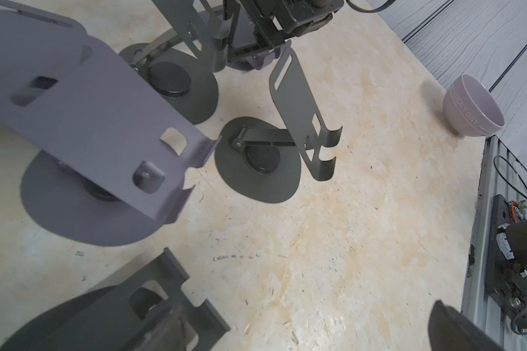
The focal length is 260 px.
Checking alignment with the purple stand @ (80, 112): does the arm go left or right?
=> Left
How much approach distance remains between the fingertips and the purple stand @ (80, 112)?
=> Approx. 2.1 in
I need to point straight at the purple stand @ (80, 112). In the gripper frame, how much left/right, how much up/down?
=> 3.9 in to the left; 2.2 in up
